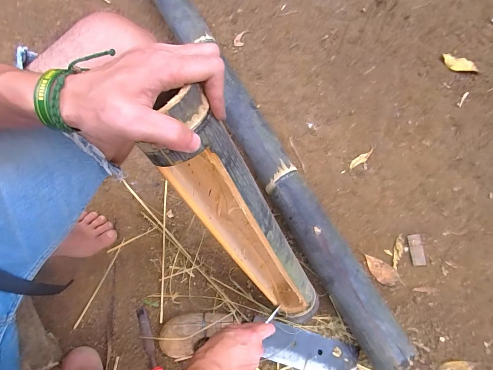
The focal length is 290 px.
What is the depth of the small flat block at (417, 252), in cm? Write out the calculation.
Edges: (412, 234), (420, 266)
Physical size ~ 7.2 cm
Size in pixels = sqrt((420 - 412)**2 + (266 - 234)**2) = 33 px
Distance = focal length * physical size / size in pixels = 290 * 7.2 / 33 = 63.3 cm
